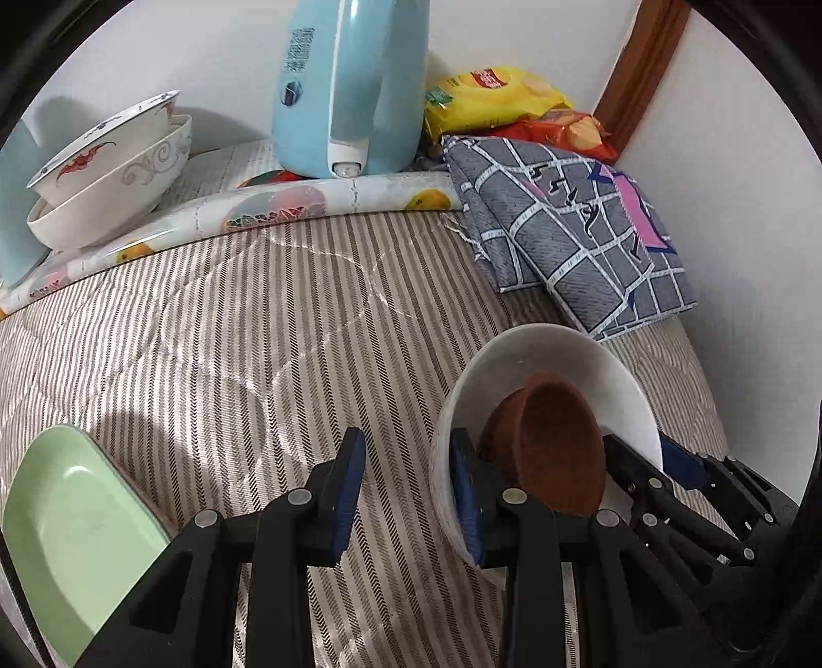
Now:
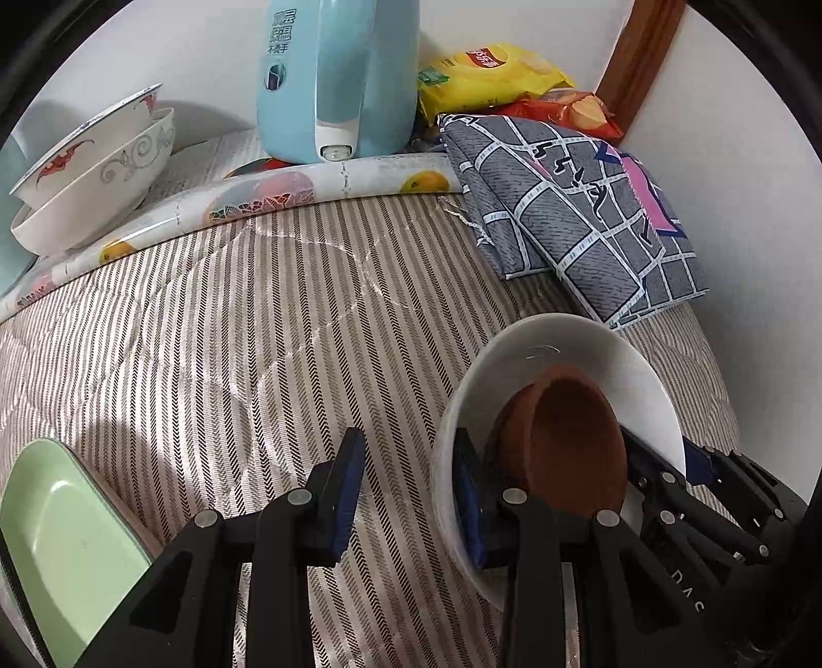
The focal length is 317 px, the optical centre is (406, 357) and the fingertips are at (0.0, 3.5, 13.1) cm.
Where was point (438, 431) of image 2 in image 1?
[435, 430]
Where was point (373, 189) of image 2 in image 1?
[380, 205]
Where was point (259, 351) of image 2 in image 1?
[274, 351]
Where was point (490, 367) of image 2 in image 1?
[483, 372]
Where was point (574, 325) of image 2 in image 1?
[561, 334]
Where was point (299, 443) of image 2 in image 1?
[310, 435]
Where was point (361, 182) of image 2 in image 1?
[369, 198]
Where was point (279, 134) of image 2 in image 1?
[293, 149]
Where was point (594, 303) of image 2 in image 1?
[580, 315]
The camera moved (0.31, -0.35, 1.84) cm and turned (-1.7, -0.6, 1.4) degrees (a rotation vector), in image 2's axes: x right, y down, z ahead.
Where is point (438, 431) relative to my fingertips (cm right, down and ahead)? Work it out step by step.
In image 1: (435, 430)
Lens distortion: too large to triangulate
Depth ~ 10.2 cm
Right of the camera = (x - centre x) * depth / focal length = (438 - 406) * 10.2 / 317 = 1.0 cm
Down from the camera = (y - centre y) * depth / focal length = (431 - 357) * 10.2 / 317 = 2.4 cm
Offset = (right, down, depth) - fingertips = (1.0, 2.4, 10.2) - (0.0, 3.5, 13.1) = (1.0, -1.1, -2.9) cm
If I closed now, would that point be between the fingertips? maybe
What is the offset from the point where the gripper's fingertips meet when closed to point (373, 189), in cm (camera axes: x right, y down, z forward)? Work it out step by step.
In image 1: (380, 205)
Lens distortion: too large to triangulate
Depth ~ 20.5 cm
Right of the camera ~ -2.4 cm
Down from the camera ~ -12.2 cm
Offset = (right, down, depth) - fingertips = (-2.4, -12.2, 20.5) - (0.0, 3.5, 13.1) = (-2.4, -15.7, 7.4) cm
If I closed now, would that point be between the fingertips? no
